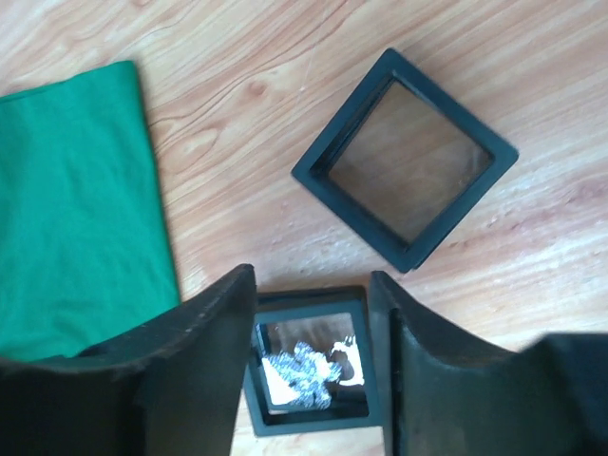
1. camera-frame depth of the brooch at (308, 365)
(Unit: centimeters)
21.4
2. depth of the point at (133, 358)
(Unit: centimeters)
6.9
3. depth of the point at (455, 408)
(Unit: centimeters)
5.0
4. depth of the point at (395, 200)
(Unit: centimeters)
19.4
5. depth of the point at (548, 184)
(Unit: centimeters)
16.9
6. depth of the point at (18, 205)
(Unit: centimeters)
27.4
